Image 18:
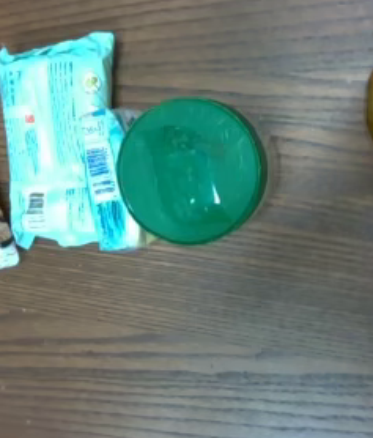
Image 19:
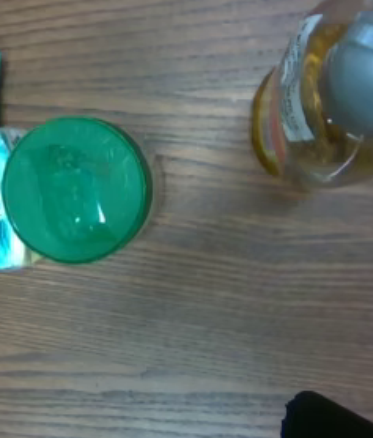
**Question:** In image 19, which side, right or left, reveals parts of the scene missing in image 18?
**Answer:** right

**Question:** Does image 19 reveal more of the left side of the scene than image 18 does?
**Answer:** no

